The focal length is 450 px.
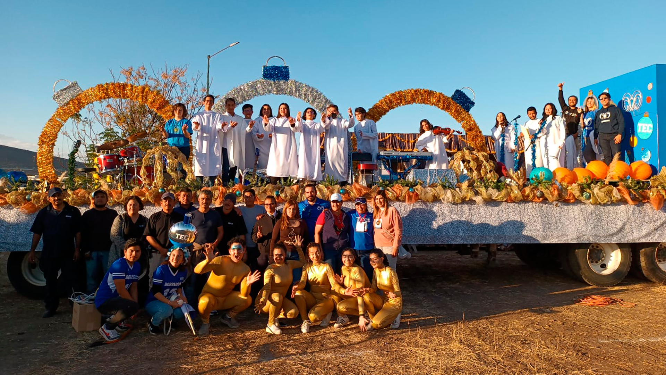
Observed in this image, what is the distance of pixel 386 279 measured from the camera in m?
4.73

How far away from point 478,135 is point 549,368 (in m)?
8.58

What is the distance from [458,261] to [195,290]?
6.04m

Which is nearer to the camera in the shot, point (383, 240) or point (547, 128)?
point (383, 240)

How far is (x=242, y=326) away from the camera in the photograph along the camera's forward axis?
4.77m

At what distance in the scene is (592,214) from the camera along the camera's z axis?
6570 millimetres

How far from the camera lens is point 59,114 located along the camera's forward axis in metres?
8.41

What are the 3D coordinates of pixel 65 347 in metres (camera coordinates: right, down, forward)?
(-2.44, 1.45, 4.11)

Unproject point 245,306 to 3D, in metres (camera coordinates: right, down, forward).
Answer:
(-0.91, 1.24, 4.73)

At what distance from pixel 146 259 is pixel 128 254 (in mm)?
414

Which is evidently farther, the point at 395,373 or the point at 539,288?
the point at 539,288

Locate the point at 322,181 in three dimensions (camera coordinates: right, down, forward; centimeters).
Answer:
(-17, -10, 696)

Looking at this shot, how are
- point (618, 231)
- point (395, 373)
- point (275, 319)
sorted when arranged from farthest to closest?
point (618, 231), point (275, 319), point (395, 373)

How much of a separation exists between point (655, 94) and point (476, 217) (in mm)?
6187

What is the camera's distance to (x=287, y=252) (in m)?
5.02

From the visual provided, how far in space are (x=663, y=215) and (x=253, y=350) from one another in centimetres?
632

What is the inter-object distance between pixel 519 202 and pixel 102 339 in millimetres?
5481

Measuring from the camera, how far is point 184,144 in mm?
7238

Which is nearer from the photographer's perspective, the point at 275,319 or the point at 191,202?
the point at 275,319

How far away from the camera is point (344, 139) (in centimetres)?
862

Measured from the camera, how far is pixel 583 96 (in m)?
12.4

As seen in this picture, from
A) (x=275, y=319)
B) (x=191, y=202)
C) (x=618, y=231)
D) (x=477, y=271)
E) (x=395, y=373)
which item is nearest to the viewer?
(x=395, y=373)

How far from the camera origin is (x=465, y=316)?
5.14 m
